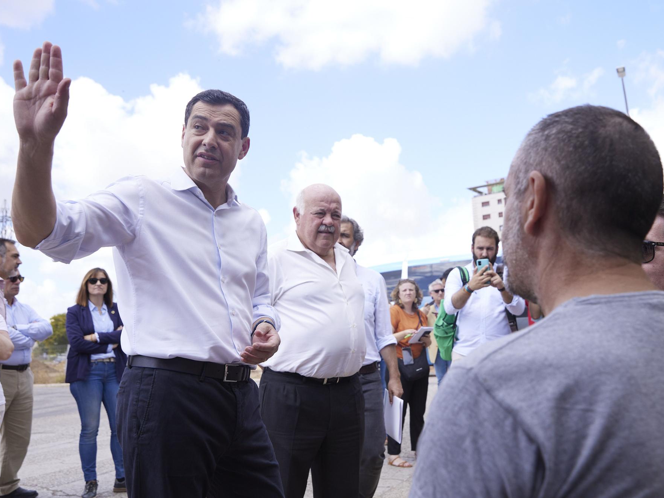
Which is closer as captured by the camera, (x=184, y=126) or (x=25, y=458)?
(x=184, y=126)

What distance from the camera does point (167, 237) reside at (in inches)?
91.2

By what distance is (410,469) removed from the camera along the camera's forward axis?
598 cm

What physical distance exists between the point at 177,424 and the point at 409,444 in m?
5.62

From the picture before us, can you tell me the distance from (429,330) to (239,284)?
4.63m

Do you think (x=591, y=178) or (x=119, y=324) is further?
(x=119, y=324)

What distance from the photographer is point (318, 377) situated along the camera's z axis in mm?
3427

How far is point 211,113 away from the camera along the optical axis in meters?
2.61

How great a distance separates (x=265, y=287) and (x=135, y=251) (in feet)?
2.53

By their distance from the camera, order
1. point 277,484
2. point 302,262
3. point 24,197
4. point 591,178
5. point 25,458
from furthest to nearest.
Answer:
point 25,458 → point 302,262 → point 277,484 → point 24,197 → point 591,178

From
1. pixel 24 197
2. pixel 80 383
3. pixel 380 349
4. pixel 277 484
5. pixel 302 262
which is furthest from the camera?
pixel 80 383

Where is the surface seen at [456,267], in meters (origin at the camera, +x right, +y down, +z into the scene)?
(1.13, 0.17, 5.27)

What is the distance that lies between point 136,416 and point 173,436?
155 mm

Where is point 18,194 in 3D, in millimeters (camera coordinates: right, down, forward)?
(-953, -167, 1753)

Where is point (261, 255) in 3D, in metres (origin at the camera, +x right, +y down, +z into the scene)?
(-0.35, 0.03, 2.83)

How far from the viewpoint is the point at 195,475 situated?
2150mm

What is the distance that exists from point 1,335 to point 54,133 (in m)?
3.46

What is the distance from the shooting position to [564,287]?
1.15 meters

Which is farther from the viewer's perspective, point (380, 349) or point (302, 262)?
point (380, 349)

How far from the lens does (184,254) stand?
91.8 inches

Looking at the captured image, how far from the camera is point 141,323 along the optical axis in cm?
224

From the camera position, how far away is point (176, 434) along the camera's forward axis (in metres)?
2.11

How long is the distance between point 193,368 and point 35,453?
6.21 meters
